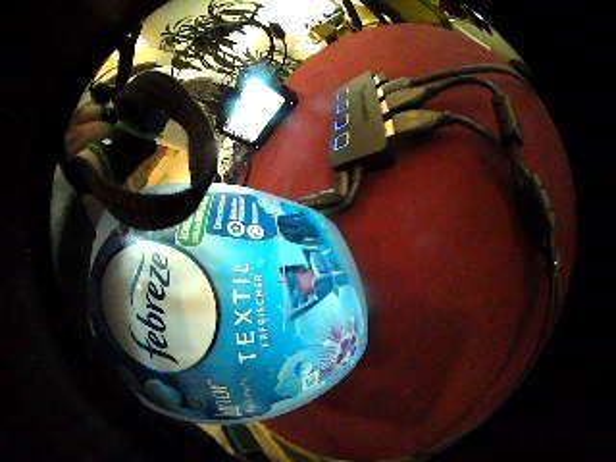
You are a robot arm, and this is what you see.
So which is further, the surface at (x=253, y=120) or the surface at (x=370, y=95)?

surface at (x=253, y=120)

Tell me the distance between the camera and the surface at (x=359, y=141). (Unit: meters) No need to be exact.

0.08

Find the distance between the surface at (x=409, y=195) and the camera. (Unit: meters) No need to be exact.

0.07

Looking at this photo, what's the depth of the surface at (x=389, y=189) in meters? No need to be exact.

0.07

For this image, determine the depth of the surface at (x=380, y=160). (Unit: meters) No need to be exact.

0.08

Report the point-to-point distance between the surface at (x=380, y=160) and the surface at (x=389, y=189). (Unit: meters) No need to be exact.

0.02

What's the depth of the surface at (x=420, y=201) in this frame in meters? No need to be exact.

0.06

